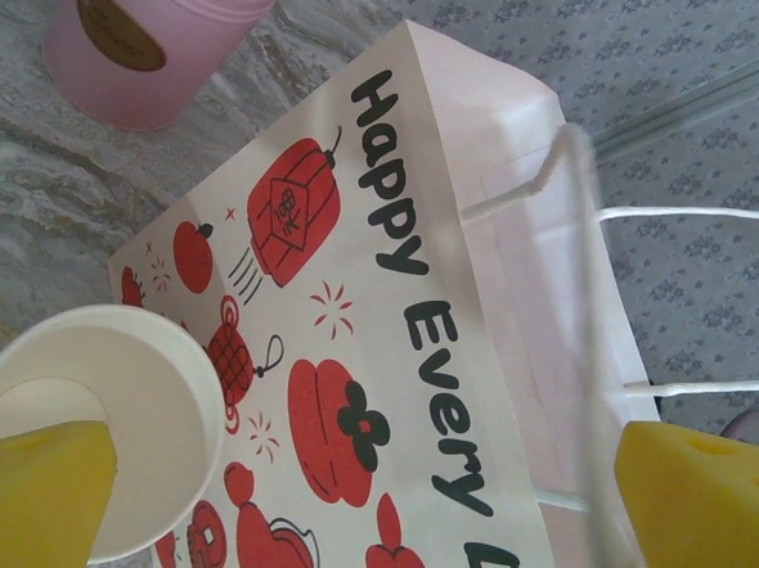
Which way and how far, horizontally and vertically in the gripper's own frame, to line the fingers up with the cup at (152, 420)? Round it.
left: 9 centimetres, down: 9 centimetres
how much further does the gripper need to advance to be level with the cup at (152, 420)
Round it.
10 centimetres
